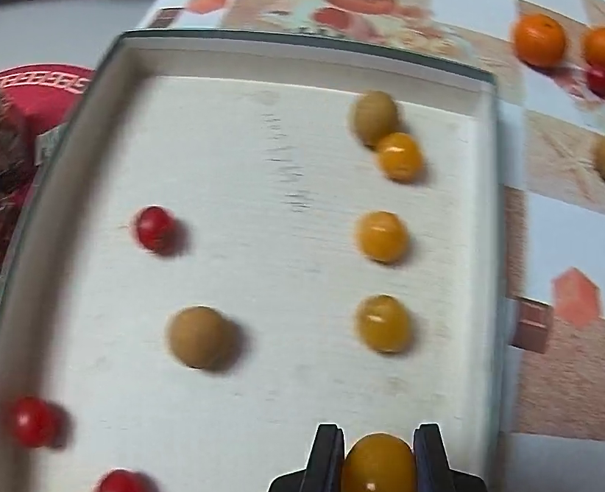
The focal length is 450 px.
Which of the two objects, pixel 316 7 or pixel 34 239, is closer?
pixel 34 239

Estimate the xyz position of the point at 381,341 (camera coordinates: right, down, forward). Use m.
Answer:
(0.031, 0.038, 0.177)

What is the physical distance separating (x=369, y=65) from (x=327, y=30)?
65 millimetres

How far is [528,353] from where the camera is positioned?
0.628 feet

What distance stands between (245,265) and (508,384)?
13.3 centimetres

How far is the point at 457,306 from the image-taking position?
198 mm

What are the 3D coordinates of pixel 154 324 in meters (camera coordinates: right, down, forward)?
(-0.067, 0.033, 0.195)

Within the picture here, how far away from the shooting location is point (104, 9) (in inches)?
44.03

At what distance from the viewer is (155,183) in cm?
22.5

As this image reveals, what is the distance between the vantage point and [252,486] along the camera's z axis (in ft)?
0.55

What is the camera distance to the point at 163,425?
0.18 meters

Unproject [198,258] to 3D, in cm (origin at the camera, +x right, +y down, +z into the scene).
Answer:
(-4.8, 0.5, 20.7)

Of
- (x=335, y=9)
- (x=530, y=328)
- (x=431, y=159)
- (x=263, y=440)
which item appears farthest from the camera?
(x=335, y=9)

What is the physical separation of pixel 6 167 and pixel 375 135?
437 millimetres

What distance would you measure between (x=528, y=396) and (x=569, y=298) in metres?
0.06

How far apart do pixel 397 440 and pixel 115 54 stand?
24.3cm

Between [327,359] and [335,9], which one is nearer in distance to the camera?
[327,359]

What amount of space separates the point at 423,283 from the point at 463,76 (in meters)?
0.12

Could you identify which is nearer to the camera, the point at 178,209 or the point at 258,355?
the point at 258,355

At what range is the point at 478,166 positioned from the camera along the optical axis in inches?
8.71

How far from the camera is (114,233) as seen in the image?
0.21 meters

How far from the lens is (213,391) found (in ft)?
0.60

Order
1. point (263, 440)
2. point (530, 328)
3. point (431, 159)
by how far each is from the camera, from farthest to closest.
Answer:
point (431, 159) → point (530, 328) → point (263, 440)
